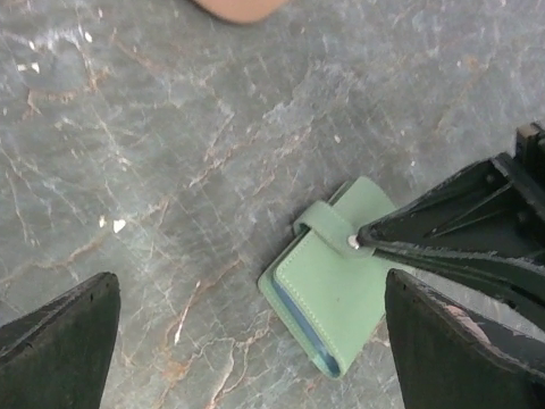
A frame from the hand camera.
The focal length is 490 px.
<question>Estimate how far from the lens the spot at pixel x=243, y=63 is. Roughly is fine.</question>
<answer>29 centimeters.</answer>
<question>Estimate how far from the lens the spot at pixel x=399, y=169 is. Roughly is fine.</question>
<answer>36 centimeters.</answer>
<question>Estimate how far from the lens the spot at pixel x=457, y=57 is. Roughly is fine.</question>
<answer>45 centimeters.</answer>
